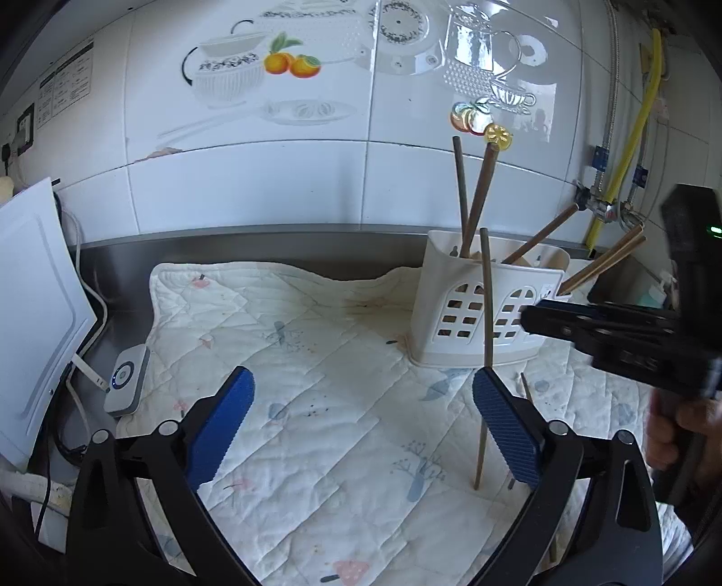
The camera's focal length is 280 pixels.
Question: Say the depth of the point at (356, 398). (in cm) No need to be exact. Number only.
Answer: 27

Question: Which is at less depth: the point at (302, 145) or the point at (243, 297)?
Answer: point at (302, 145)

Question: need distance the point at (356, 398) to the point at (243, 297)
(in cm) No need to be exact. Number only.
Answer: 20

Question: Find the distance between the point at (268, 304) and the camera. (in cm) No need to be exact. Number only.
Answer: 35

Question: How much distance separates the camera from the point at (242, 463) (cm)? No need to be exact. Number only.
Answer: 19

